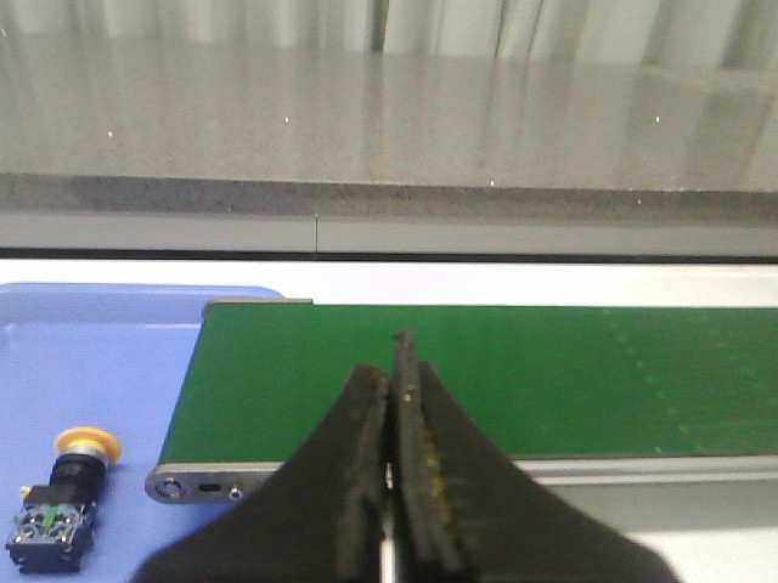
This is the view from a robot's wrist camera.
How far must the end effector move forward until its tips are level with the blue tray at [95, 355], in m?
0.332 m.

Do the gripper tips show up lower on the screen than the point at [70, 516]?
No.

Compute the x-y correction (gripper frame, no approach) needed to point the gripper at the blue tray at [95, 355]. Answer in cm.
Left 22.9 cm and down 16.2 cm.

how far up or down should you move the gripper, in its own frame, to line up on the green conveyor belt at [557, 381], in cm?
Down 13.7 cm.

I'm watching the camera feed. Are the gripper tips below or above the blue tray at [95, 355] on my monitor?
Below.

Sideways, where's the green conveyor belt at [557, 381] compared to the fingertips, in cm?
Right 11.4 cm.

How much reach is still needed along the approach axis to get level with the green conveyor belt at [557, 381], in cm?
24.4 cm.

